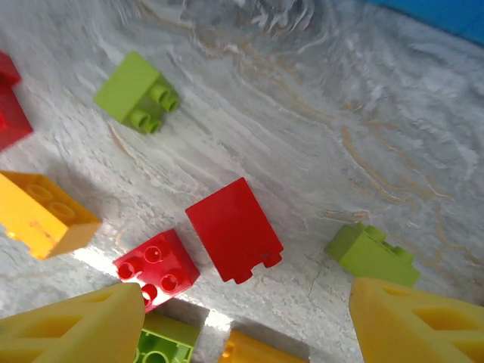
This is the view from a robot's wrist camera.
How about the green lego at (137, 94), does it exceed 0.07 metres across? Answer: no
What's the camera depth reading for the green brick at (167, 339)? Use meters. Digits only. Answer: 0.142
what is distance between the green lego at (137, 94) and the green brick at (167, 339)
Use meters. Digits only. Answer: 0.119
